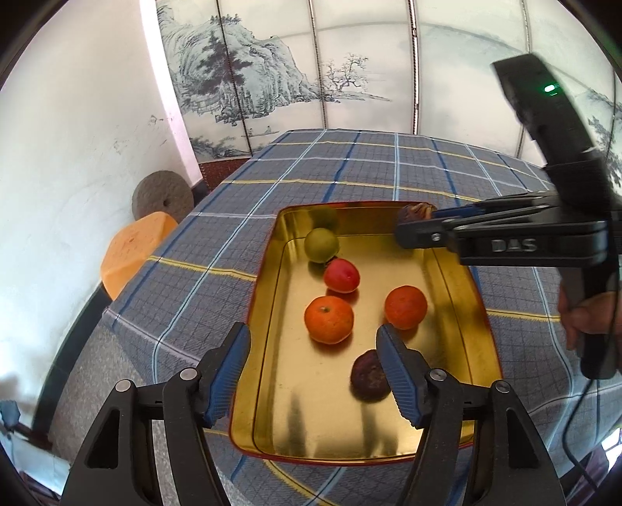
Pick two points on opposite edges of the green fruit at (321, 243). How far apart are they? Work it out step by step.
Real size ≈ 3.6 cm
Endpoints: (308, 257), (333, 233)
Apparent size = √((333 − 308)² + (257 − 233)²) = 35 px
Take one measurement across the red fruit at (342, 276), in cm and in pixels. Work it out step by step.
Real size ≈ 3.4 cm
Endpoints: (325, 268), (358, 284)
Apparent size = √((358 − 325)² + (284 − 268)²) = 37 px
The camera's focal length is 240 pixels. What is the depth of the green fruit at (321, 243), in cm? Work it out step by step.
Distance from the camera = focal length × real size / apparent size = 240 × 3.6 / 35 = 24.7 cm
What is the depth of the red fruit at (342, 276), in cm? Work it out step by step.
Distance from the camera = focal length × real size / apparent size = 240 × 3.4 / 37 = 22.1 cm
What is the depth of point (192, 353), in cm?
20.1
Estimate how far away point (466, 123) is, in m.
0.697
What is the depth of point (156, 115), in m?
1.129
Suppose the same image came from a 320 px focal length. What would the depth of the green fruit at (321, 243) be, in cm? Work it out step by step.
Distance from the camera = focal length × real size / apparent size = 320 × 3.6 / 35 = 32.9 cm
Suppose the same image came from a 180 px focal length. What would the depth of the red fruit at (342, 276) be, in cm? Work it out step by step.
Distance from the camera = focal length × real size / apparent size = 180 × 3.4 / 37 = 16.5 cm
